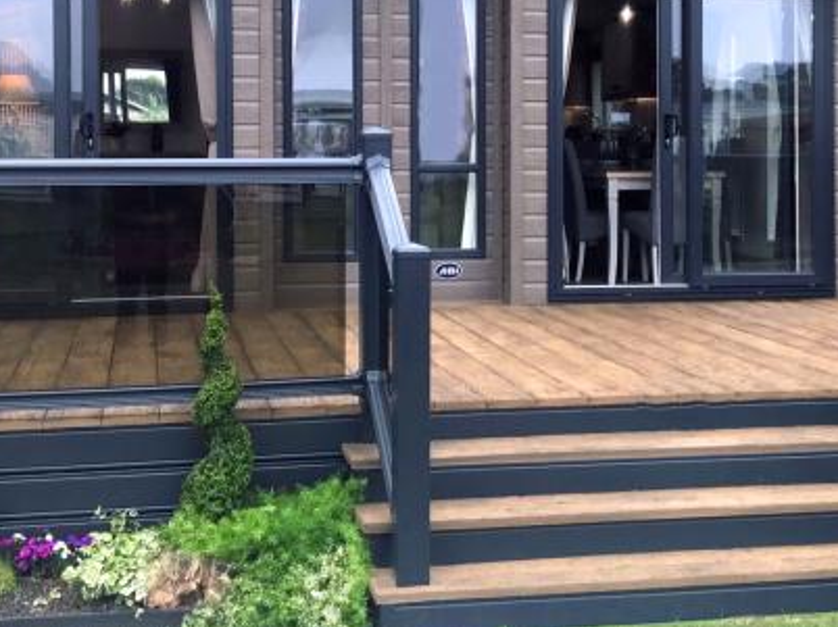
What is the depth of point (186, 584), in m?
3.553
